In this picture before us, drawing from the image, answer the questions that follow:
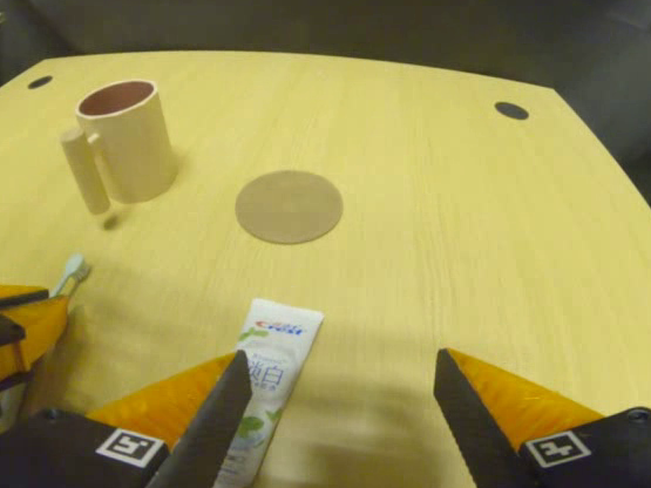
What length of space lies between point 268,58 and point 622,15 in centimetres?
63.8

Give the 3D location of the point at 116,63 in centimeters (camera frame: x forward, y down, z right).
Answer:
(54.8, -35.9, -39.8)

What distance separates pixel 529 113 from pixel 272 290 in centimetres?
47.0

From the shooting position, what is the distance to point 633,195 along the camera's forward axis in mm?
353

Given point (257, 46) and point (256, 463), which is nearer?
point (256, 463)

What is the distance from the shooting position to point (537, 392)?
0.11 m

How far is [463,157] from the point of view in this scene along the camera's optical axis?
0.39 m

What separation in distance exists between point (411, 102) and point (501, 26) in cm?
25.2

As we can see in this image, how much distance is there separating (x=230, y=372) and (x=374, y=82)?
0.49 meters

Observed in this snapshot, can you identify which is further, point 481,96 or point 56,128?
point 481,96

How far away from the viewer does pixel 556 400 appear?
10.0 centimetres

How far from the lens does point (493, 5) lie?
17.49 inches

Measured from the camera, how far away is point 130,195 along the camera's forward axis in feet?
1.05

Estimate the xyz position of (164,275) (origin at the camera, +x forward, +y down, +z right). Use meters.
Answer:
(0.277, 0.030, -0.125)

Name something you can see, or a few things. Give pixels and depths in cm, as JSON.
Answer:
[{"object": "booth wall", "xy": [419, 8], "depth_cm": 47.7}]

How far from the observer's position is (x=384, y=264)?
0.29m

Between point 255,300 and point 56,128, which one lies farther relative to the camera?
point 56,128

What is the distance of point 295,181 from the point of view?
0.35 meters
